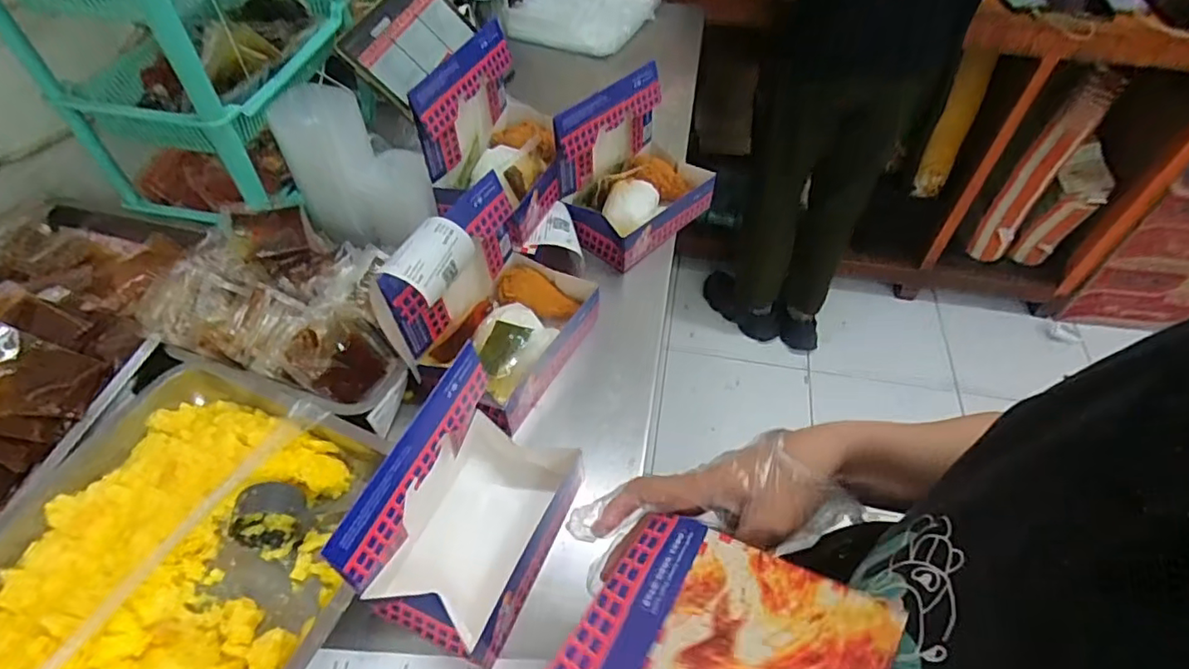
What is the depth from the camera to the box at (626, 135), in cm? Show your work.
Edge pixels: (586, 98), (664, 244)
Real span parallel to the image plane ≈ 20.3 cm
Span in the image = √((664 − 586)² + (244 − 98)²) = 166 px
Focal length ≈ 590 px
Depth = focal length × real span / span in the image = 590 × 20.3 / 166 = 72.2 cm
